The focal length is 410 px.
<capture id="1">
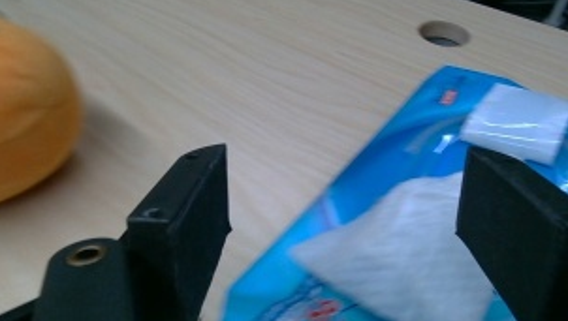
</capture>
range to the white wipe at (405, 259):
0.143 meters.
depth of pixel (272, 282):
0.155 meters.
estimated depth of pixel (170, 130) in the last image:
0.297 meters.
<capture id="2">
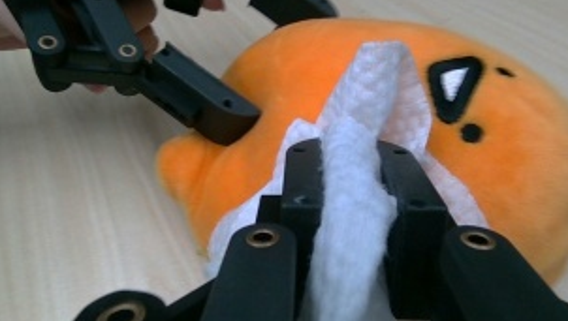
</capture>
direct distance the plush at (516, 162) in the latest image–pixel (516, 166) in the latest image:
0.001 meters.
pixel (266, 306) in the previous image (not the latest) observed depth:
0.147 meters.
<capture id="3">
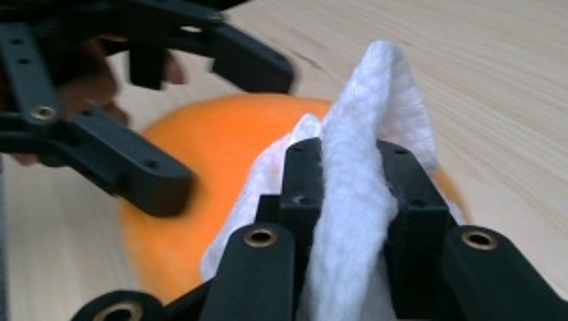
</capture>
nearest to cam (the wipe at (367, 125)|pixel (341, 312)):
Pixel (341, 312).
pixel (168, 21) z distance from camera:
0.170 meters.
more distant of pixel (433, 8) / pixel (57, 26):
Pixel (433, 8).
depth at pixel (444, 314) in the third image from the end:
0.132 meters.
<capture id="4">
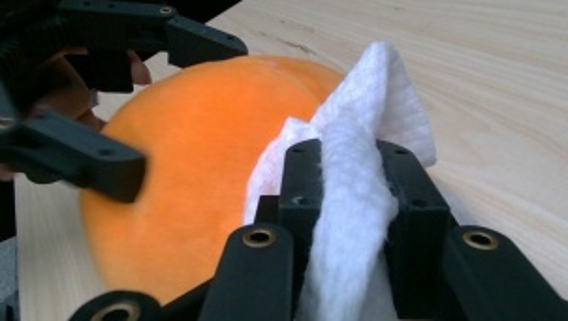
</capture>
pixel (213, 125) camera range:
0.122 meters.
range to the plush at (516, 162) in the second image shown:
0.105 meters.
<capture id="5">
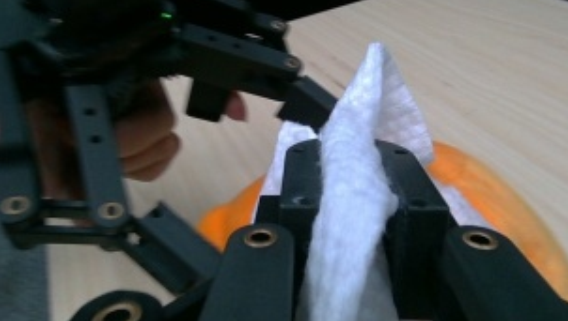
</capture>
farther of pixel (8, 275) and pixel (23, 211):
Pixel (8, 275).
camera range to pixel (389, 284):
0.074 meters.
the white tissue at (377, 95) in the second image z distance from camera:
0.091 meters.
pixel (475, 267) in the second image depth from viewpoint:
0.059 meters.
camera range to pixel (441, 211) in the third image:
0.071 meters.
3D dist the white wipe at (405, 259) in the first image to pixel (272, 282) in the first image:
0.050 meters.
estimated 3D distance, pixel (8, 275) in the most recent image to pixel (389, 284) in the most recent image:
1.306 meters.
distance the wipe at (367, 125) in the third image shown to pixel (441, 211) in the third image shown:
0.034 meters.
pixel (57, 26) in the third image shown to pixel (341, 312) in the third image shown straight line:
0.155 meters.
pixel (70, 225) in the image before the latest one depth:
0.290 meters.
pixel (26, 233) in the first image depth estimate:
0.241 meters.
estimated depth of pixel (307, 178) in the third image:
0.085 meters.
